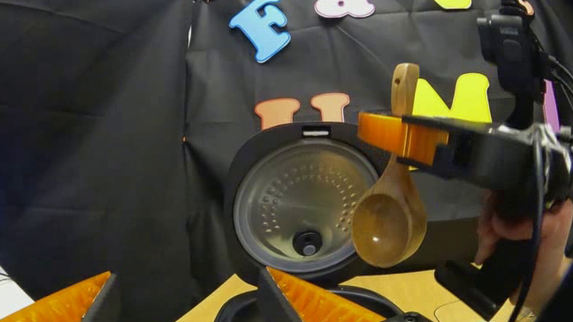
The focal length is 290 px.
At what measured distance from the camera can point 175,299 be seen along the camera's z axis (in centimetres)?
89.0

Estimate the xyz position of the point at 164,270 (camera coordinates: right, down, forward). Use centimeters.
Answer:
(-40.8, 45.8, 87.1)

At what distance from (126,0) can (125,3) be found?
0.02 meters

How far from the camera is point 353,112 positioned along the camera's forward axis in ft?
2.79

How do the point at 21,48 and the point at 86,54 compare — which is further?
the point at 86,54

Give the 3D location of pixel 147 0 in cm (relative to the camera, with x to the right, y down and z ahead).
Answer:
(-49.2, -74.5, 84.8)

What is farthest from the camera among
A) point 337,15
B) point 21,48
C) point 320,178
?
point 337,15

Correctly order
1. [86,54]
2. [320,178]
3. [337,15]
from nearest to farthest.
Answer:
[320,178], [86,54], [337,15]

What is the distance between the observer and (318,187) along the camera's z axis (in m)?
0.35

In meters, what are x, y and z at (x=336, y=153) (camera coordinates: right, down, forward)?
(0.060, -0.009, 0.329)

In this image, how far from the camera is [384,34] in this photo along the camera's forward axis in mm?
807

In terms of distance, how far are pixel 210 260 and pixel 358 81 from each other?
83.8 centimetres

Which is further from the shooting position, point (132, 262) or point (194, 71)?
point (194, 71)

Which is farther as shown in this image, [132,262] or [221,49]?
[221,49]

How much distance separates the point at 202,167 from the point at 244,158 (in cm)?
68.7

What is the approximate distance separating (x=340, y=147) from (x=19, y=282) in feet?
2.91

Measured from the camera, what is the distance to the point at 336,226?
0.37m

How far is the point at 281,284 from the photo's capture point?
132 millimetres

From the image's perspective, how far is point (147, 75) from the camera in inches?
34.04

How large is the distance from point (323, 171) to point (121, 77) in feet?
2.61

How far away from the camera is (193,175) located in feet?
3.17

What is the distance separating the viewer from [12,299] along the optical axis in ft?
0.90

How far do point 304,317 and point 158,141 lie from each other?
0.93 m
